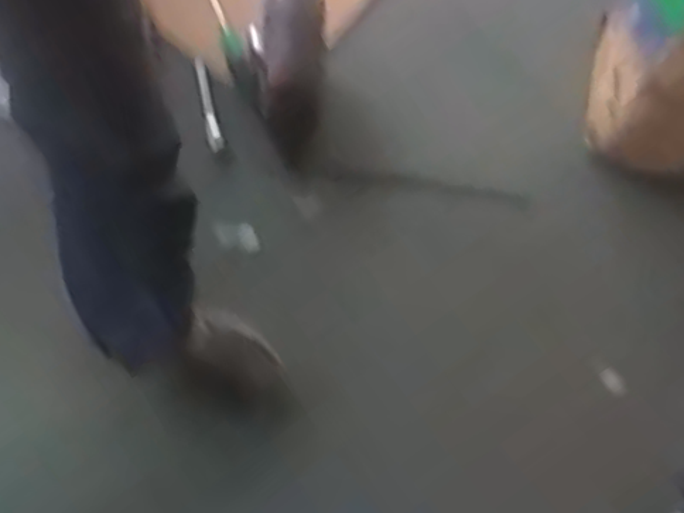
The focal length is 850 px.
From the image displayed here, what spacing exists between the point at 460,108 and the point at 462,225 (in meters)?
0.184

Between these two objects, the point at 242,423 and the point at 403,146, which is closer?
the point at 242,423

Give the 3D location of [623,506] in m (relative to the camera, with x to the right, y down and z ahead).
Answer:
(0.347, 0.306, 1.054)

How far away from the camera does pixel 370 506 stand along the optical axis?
3.186 feet

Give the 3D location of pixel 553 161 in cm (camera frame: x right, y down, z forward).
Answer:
(28.4, -12.8, 113.4)

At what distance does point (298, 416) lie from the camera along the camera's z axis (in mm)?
1014

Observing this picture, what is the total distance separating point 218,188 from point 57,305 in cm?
26.6

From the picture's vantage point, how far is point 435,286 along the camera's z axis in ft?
3.707

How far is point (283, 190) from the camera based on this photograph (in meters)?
1.130

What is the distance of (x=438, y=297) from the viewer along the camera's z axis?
113.0cm

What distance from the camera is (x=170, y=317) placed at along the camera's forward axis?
2.954ft

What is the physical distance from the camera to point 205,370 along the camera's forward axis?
991mm

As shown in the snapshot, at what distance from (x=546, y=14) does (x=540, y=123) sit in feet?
0.512

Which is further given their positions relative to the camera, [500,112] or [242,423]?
[500,112]

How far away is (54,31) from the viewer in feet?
1.980

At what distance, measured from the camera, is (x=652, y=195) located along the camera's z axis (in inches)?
43.25

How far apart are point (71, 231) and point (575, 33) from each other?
709 millimetres

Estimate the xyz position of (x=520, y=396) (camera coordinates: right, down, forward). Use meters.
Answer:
(0.233, 0.180, 1.110)

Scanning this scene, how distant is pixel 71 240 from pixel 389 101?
0.507 meters

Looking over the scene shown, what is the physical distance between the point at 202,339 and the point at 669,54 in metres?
0.610
